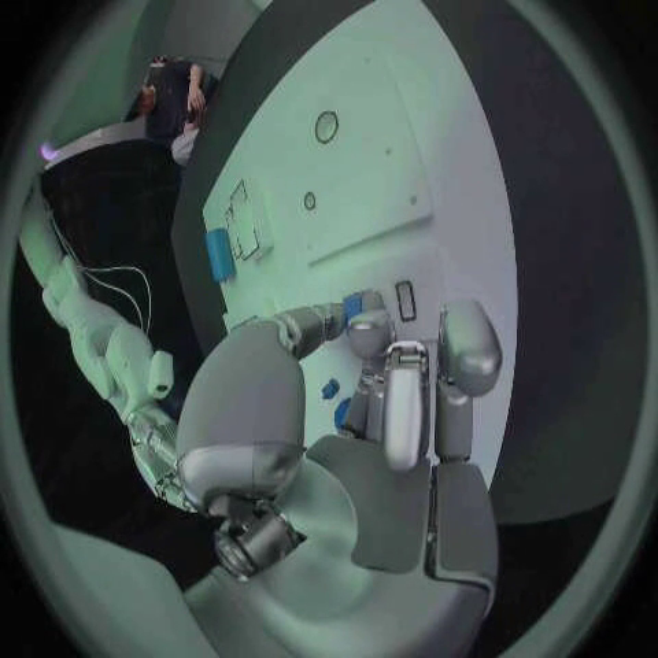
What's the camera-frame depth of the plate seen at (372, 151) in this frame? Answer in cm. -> 10.2 centimeters
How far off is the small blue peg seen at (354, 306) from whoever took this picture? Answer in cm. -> 12.4 centimeters
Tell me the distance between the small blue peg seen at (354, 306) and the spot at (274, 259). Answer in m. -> 0.107 meters
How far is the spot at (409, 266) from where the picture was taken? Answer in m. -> 0.115 meters
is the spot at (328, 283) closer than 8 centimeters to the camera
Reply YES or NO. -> NO
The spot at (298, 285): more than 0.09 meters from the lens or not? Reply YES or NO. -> YES
